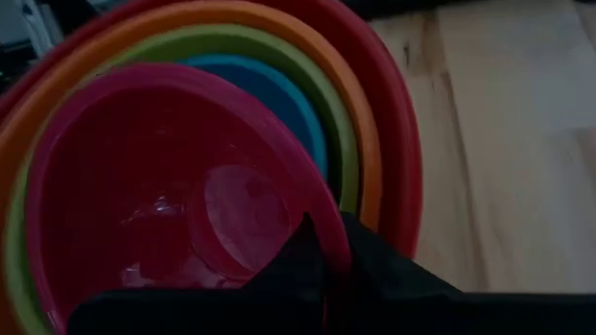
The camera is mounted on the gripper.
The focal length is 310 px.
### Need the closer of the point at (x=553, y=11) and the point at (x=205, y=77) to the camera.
the point at (x=205, y=77)

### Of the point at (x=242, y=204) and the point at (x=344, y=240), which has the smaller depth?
the point at (x=344, y=240)

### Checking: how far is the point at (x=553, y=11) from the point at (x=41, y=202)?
13.6 inches

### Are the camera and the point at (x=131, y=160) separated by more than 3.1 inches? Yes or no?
yes

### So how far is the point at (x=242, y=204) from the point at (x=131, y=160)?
1.8 inches

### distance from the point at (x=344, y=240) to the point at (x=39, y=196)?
4.3 inches

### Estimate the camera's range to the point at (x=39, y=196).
4.3 inches

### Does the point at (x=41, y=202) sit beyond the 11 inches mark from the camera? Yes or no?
no

